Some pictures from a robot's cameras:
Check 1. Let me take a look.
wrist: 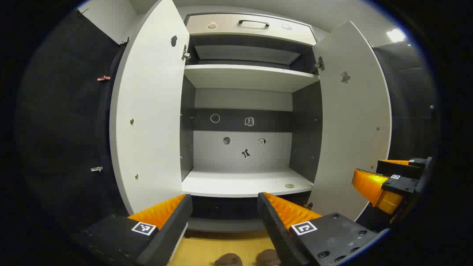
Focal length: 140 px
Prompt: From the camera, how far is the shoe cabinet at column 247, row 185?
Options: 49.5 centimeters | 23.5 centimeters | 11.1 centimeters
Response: 49.5 centimeters

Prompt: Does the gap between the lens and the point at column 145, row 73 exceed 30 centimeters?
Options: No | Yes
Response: No

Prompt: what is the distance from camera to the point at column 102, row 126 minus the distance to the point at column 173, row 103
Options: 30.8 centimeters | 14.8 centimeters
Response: 30.8 centimeters

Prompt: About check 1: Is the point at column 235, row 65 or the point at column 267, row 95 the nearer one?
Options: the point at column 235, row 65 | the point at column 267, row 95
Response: the point at column 235, row 65

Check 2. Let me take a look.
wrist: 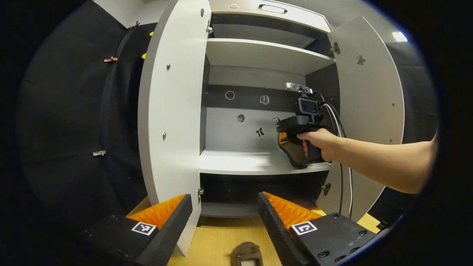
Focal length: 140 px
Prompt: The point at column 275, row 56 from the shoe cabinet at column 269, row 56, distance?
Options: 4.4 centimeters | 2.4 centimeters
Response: 2.4 centimeters

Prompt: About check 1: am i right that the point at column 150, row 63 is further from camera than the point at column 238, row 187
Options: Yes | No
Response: No

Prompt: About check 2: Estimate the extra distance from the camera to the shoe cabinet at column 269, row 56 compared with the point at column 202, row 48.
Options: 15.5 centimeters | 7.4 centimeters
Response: 15.5 centimeters

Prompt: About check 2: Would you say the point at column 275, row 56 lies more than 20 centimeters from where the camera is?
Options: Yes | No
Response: Yes

